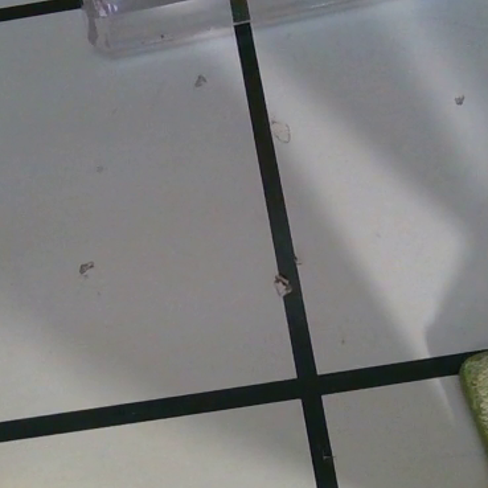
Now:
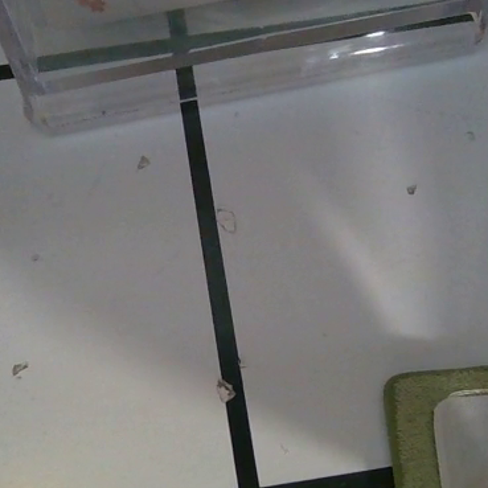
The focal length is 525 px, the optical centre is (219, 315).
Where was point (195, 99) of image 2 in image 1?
[248, 22]
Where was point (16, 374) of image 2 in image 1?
[83, 273]
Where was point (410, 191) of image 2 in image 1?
[458, 101]
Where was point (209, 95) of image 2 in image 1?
[262, 18]
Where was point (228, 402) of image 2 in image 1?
[285, 296]
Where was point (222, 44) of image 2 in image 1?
out of view
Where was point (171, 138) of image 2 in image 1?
[226, 58]
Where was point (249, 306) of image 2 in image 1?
[304, 208]
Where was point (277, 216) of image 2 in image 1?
[329, 126]
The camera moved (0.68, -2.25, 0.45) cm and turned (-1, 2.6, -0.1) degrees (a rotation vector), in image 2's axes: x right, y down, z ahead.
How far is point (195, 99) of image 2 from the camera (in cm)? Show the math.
In image 1: (248, 22)
Lens distortion: small
Corrected for the turn = (248, 22) rotated by (1, -2.6, 0.1) degrees = (225, 10)
Disparity in y = 10 - 99 = -89 px
Pixels from centre = 10 - 315 = -305 px
Depth = (focal length * move down - pixels from centre * move ahead) / disparity = (525 * (-2.25) - (-305) * 0.45) / (-89) = (-1181.25 - (-137.25)) / (-89) = -1044 / (-89) = 11.7 cm
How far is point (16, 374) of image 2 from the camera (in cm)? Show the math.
In image 1: (83, 273)
Lens distortion: small
Corrected for the turn = (83, 273) rotated by (1, -2.6, 0.1) degrees = (57, 263)
Disparity in y = 263 - 374 = -111 px
Pixels from centre = 263 - 315 = -52 px
Depth = (focal length * move down - pixels from centre * move ahead) / disparity = (525 * (-2.25) - (-52) * 0.45) / (-111) = (-1181.25 - (-23.4)) / (-111) = -1157.85 / (-111) = 10.4 cm
